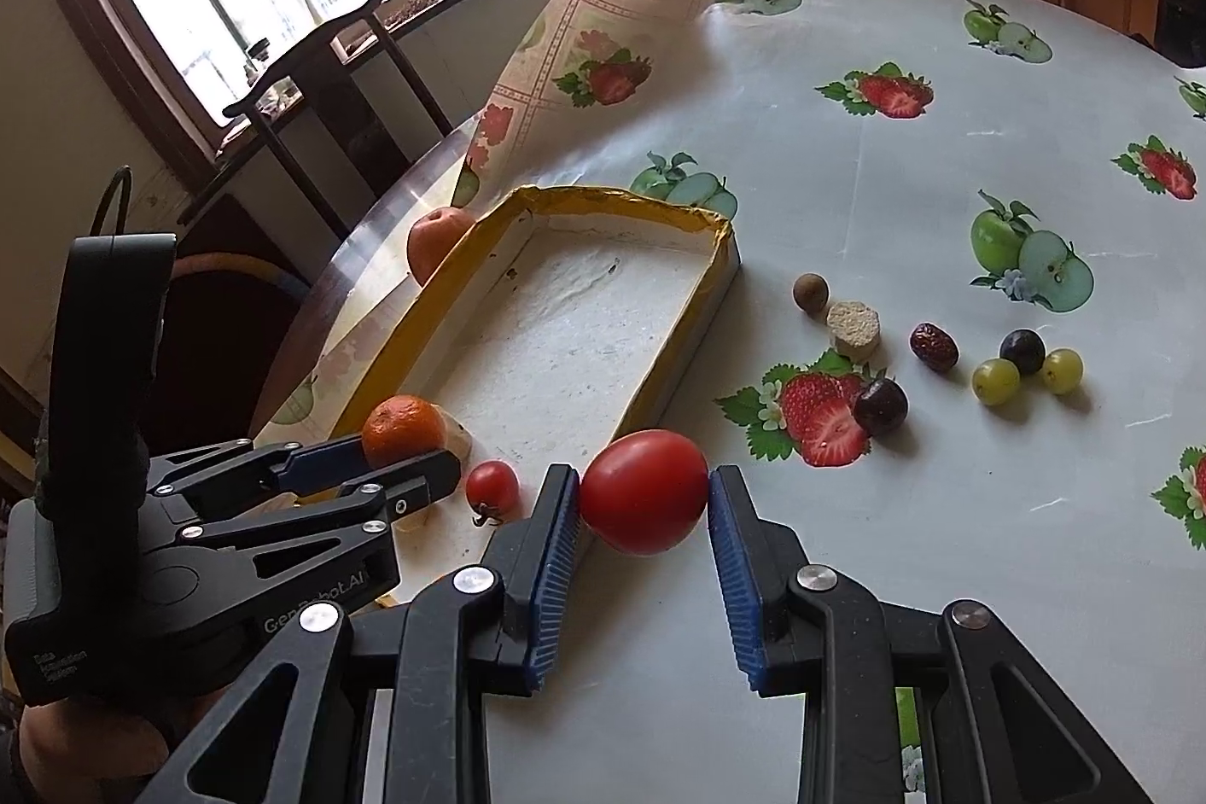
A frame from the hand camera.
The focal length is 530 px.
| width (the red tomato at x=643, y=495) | 30 millimeters |
